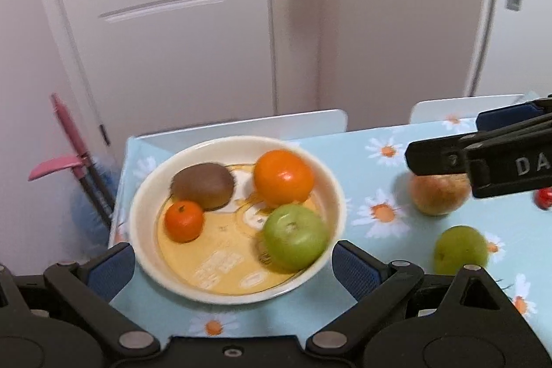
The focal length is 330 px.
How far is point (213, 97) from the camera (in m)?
1.33
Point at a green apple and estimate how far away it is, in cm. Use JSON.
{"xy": [295, 238], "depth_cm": 24.6}
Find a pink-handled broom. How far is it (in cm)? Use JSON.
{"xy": [69, 129], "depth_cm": 45.9}
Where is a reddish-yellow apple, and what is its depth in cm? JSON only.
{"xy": [440, 194], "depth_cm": 26.7}
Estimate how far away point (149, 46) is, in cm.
114.1
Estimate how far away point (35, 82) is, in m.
0.91
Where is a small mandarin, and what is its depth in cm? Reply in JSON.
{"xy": [185, 220], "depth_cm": 29.3}
